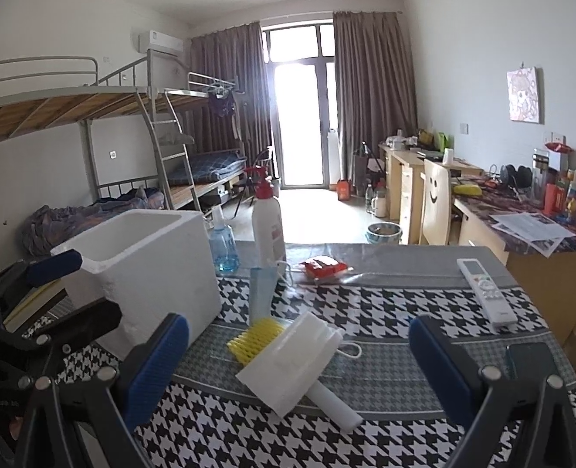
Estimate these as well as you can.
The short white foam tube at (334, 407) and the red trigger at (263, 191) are 13 in apart.
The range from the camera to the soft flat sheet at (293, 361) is 10 in.
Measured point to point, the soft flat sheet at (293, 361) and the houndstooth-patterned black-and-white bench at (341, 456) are 4 in apart.
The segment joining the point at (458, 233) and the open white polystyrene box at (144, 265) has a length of 43 in.
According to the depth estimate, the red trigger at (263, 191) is 17 in from the camera.
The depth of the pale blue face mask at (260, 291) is 14 in.
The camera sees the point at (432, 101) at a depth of 95 in.
